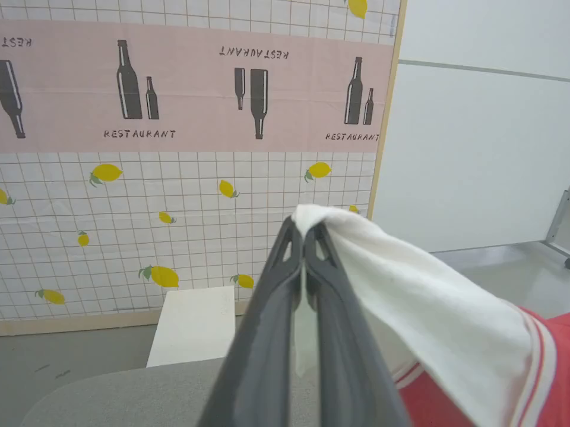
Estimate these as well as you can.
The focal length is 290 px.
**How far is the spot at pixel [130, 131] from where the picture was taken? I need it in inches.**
About 29.1 in

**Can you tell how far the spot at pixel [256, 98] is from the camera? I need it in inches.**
About 30.0 in

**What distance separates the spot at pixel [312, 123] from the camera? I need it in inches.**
About 32.3 in

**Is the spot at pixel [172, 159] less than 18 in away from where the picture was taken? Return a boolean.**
False

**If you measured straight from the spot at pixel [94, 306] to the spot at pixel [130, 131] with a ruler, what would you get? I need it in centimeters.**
About 60.9 cm

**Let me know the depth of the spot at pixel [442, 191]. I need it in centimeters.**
About 123.7 cm

